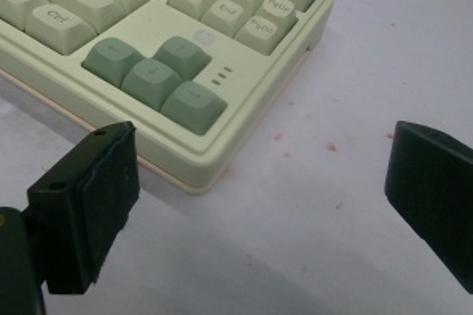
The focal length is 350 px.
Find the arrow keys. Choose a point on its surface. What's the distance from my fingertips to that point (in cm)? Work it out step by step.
Where the fingertips would meet: at (262, 152), depth ≈ 11.2 cm
Arrow keys: at (158, 78), depth ≈ 13.1 cm
Ahead = object depth - fingertip depth = 13.1 - 11.2 = 1.9 cm
Right of the fingertips ≈ -3.8 cm
Down from the fingertips ≈ -2.7 cm
Distance = sqrt(ahead^2 + right^2 + down^2) = sqrt(1.9^2 + (-3.8)^2 + (-2.7)^2) = 5.0 cm
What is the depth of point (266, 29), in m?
0.164
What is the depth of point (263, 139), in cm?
16.5
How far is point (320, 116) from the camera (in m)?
0.184
